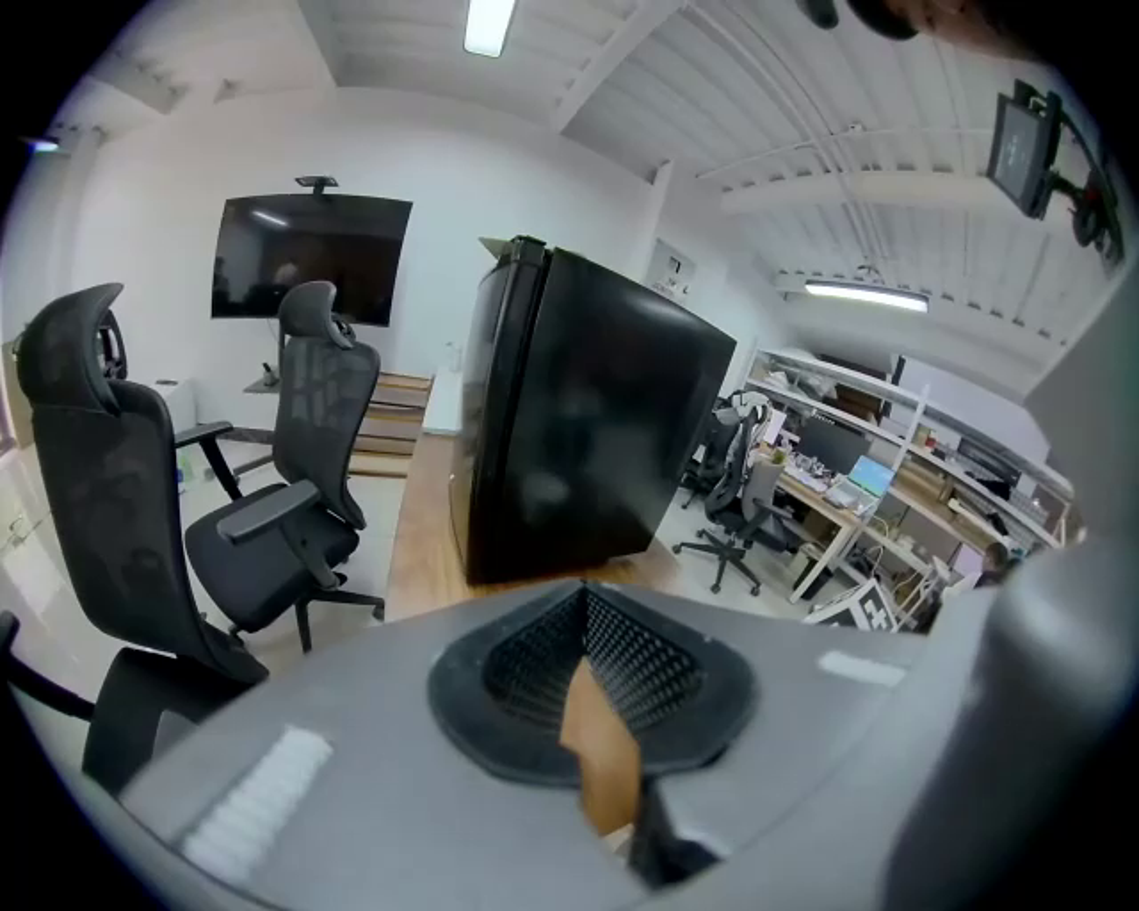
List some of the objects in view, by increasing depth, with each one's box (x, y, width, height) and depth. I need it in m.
black mini fridge: [450, 238, 285, 346], 0.326 m
wooden desk: [386, 434, 296, 187], 0.388 m
black mesh office chair: [673, 409, 119, 187], 1.427 m

